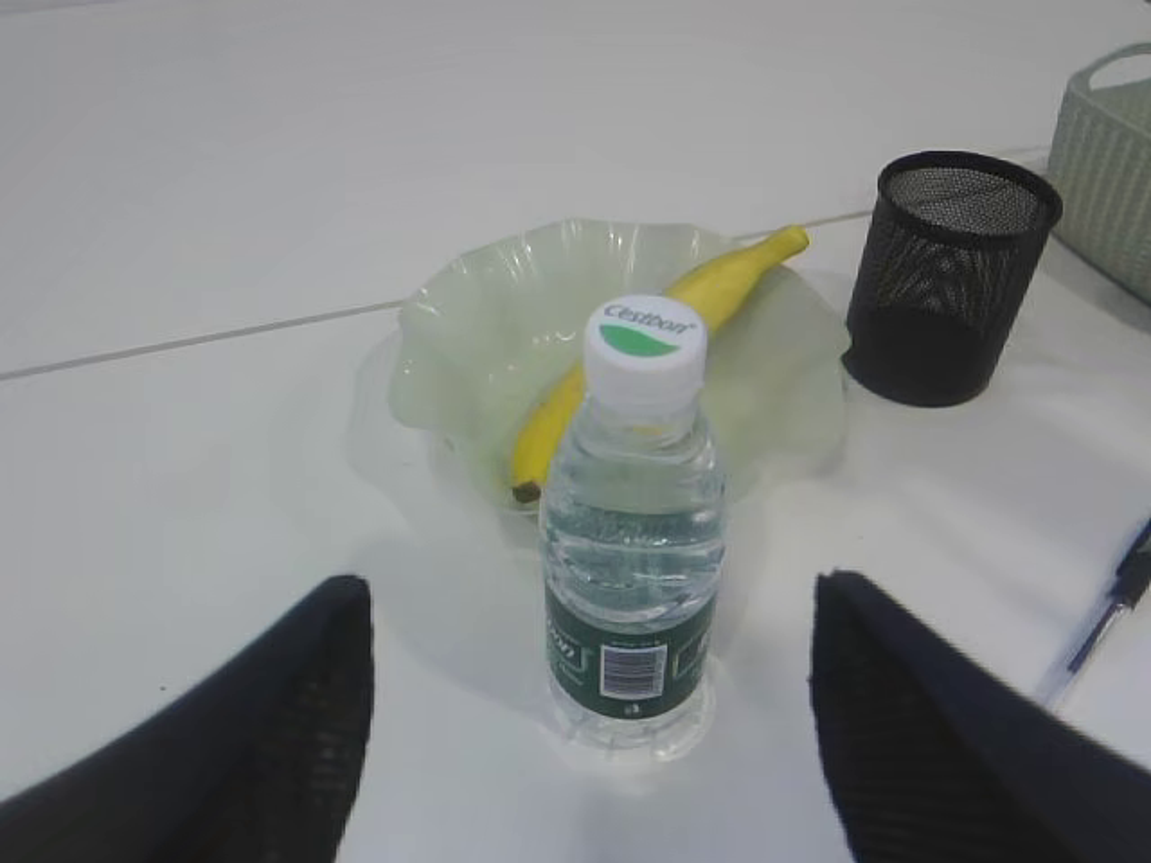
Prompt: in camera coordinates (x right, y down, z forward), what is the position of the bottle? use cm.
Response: (1.6, 2.6, 24.6)

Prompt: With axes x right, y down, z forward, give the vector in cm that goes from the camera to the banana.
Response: (7.3, -6.0, 44.7)

